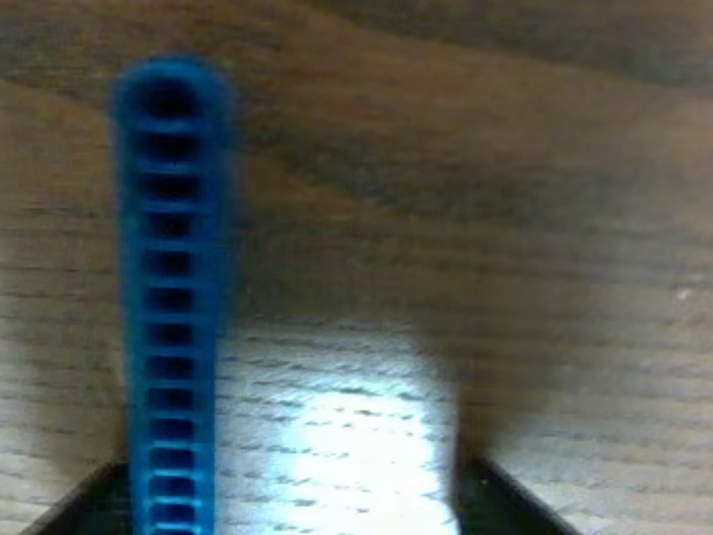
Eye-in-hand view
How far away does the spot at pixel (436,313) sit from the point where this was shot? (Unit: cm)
8.9
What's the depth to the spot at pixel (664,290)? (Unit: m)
0.090
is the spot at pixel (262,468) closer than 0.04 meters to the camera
no
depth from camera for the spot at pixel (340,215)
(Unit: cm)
8.2
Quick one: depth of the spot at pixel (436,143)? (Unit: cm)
8.0
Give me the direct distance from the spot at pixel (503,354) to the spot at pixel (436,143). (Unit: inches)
1.2
